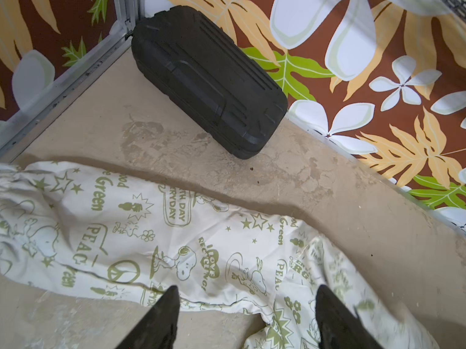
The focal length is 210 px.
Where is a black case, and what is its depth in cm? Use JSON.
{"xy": [187, 56], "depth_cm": 30.5}
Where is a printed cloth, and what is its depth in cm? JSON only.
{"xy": [87, 231], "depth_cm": 22.6}
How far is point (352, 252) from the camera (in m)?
0.40
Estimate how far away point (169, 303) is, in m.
0.08
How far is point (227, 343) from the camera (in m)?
0.27
